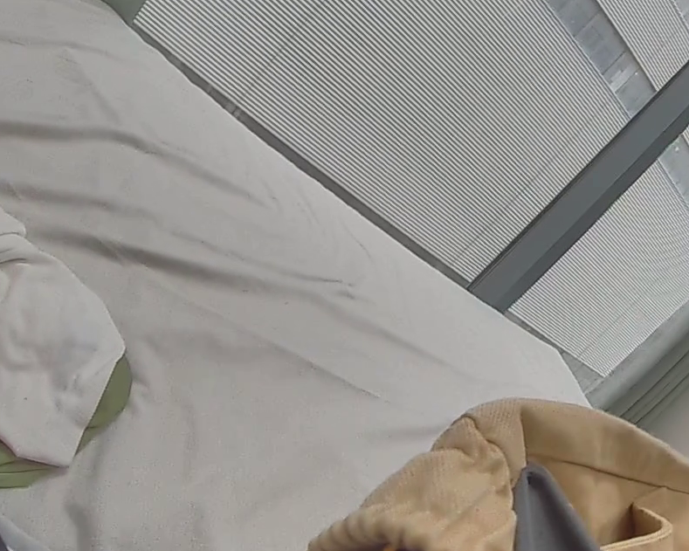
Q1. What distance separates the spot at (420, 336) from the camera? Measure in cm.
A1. It's roughly 86.7 centimetres from the lens.

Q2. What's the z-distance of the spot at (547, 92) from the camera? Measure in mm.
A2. Its depth is about 1207 millimetres.

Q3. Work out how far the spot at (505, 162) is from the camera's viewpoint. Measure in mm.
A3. Somewhere near 1328 millimetres.

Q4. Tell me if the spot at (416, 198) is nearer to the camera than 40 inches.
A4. No.

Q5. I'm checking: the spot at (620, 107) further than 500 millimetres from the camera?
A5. Yes.

